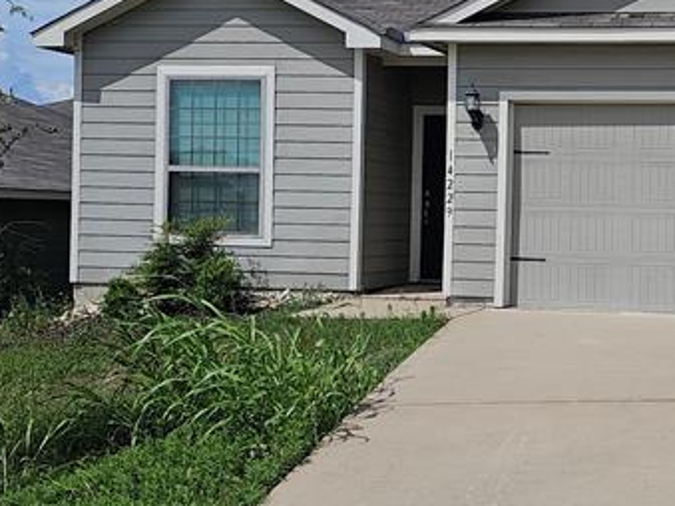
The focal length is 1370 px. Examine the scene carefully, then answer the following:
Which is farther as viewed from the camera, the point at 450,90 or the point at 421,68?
the point at 421,68

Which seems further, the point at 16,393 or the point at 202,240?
the point at 202,240

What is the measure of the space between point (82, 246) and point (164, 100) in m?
1.71

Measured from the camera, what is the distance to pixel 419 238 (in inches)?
583

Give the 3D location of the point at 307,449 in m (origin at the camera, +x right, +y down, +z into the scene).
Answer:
(-0.15, 1.03, 7.38)

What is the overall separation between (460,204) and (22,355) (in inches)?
151

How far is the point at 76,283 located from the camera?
47.1 ft

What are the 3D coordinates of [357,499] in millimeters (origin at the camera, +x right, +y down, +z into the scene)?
(101, 1157, 6545)

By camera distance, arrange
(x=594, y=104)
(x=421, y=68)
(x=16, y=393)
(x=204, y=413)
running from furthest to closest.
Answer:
(x=421, y=68) → (x=594, y=104) → (x=16, y=393) → (x=204, y=413)

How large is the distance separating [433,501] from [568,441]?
1.16 meters

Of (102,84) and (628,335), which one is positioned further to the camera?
(102,84)

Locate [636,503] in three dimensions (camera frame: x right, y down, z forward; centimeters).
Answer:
(135, 114, 613)

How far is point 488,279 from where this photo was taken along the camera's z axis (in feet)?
40.0

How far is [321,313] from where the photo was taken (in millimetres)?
12256

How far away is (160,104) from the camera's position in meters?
13.8

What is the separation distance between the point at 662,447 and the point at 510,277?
17.1 ft

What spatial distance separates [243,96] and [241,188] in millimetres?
888

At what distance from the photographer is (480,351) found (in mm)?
9936

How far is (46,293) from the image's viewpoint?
54.8ft

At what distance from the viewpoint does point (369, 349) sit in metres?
10.0

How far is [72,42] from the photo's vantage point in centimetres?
1406

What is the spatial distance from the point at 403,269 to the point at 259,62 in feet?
8.91

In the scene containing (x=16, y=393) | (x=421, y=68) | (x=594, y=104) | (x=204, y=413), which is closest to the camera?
(x=204, y=413)
